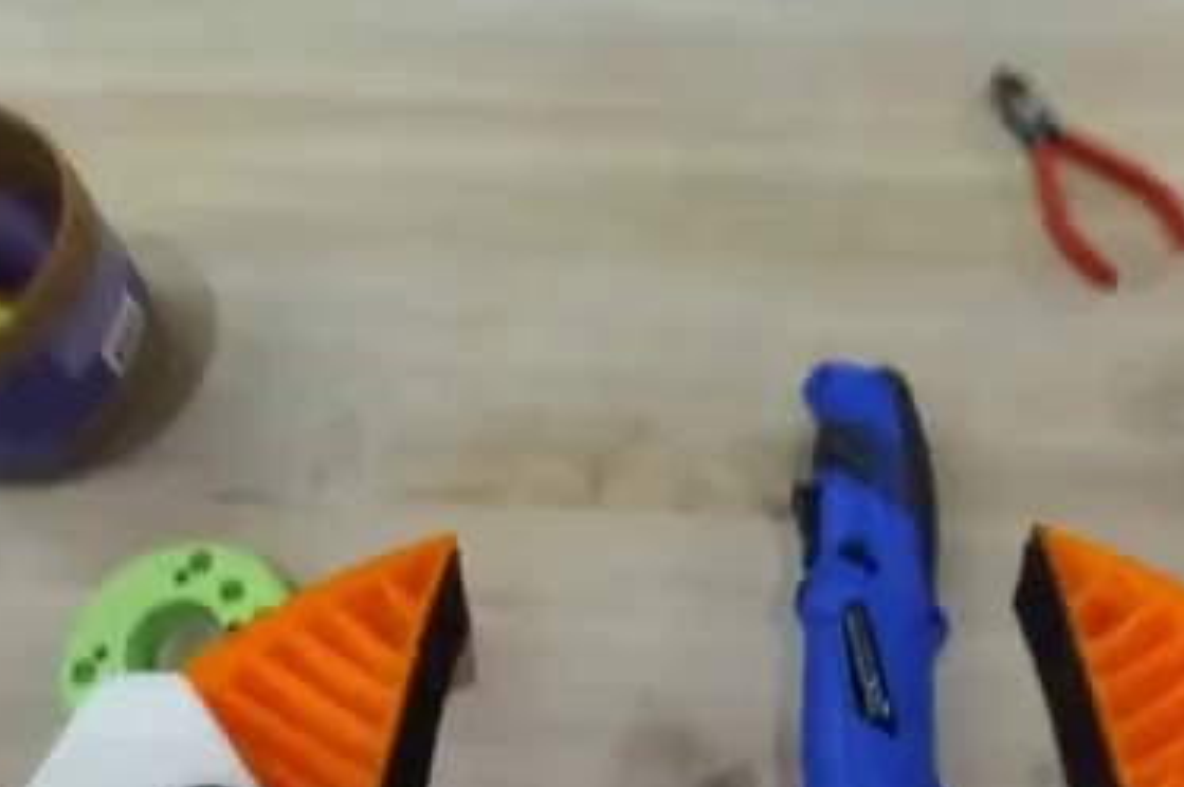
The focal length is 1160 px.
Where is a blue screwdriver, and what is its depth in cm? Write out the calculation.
Position in the image: (871, 614)
Opposite edges: (806, 659), (936, 655)
Size in the image = sqrt((936 - 806)^2 + (659 - 655)^2) = 130 px
Physical size ≈ 4.7 cm
Depth = focal length * physical size / size in the image = 1160 * 4.7 / 130 = 41.9 cm
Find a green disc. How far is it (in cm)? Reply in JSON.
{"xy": [185, 595], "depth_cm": 44.9}
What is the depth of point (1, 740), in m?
0.447
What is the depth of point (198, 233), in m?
0.548
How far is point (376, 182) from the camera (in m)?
0.558
